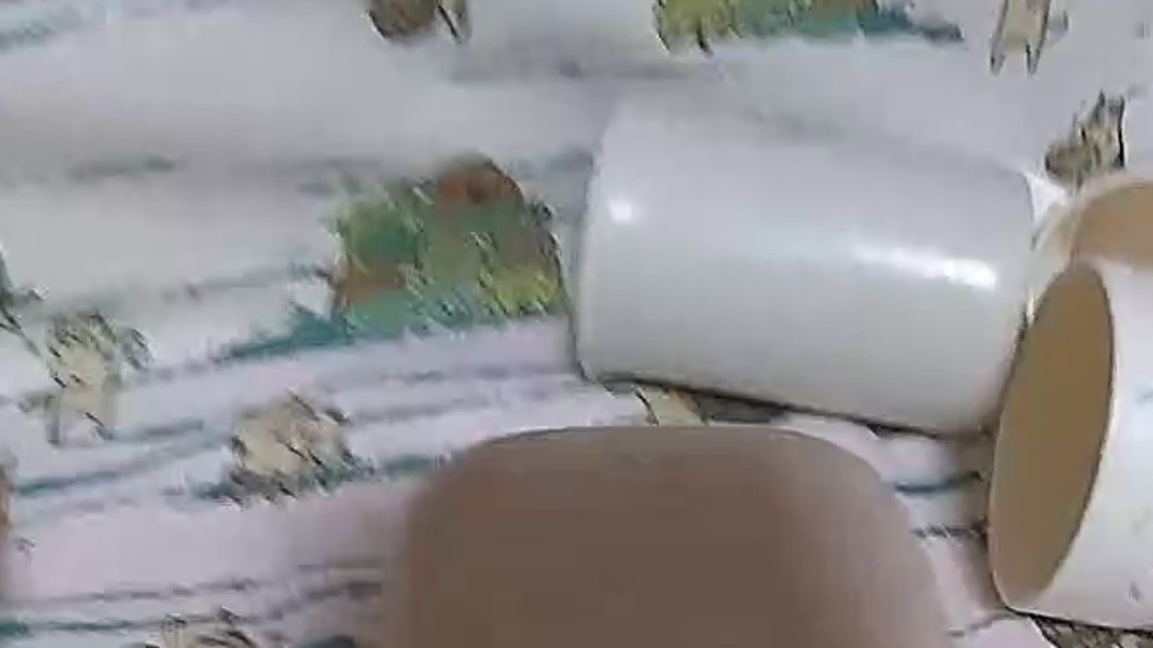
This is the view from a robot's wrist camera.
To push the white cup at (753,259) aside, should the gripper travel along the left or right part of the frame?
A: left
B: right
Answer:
B
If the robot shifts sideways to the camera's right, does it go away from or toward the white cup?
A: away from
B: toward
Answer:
B
